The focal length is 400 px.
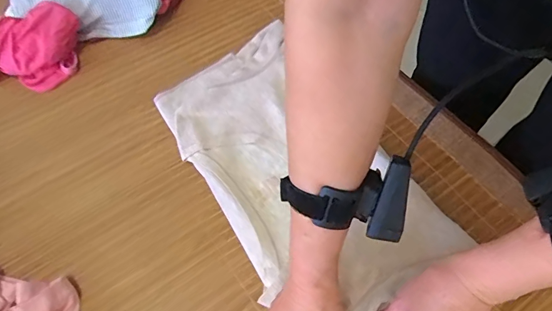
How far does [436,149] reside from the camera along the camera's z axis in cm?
53.0

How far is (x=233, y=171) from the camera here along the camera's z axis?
522 millimetres

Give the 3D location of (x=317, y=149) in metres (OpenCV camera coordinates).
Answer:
(0.030, -0.004, 0.286)

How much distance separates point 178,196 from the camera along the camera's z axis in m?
0.52

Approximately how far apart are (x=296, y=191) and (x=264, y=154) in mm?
216

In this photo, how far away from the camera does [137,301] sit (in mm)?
458

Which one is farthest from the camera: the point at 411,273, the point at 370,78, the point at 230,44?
the point at 230,44

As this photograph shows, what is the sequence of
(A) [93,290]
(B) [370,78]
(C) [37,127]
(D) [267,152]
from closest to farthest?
(B) [370,78] < (A) [93,290] < (D) [267,152] < (C) [37,127]

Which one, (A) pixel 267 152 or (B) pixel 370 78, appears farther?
(A) pixel 267 152

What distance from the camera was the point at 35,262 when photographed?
19.40 inches

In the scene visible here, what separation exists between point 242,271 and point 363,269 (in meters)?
0.14

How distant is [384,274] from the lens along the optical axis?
42.9 centimetres

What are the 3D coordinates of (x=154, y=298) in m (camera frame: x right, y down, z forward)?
(-0.137, 0.163, 0.457)

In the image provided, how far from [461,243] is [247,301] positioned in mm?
245

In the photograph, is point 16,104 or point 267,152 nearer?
point 267,152

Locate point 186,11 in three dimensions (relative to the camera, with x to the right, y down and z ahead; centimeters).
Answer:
(-15.0, -24.3, 71.4)

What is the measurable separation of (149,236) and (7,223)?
18.3 centimetres

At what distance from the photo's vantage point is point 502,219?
18.78 inches

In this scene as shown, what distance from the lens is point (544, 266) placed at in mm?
282

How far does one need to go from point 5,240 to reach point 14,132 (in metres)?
0.16

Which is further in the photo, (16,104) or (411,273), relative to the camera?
(16,104)

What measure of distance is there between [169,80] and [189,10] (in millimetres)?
157

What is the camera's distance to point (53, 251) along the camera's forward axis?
497 mm
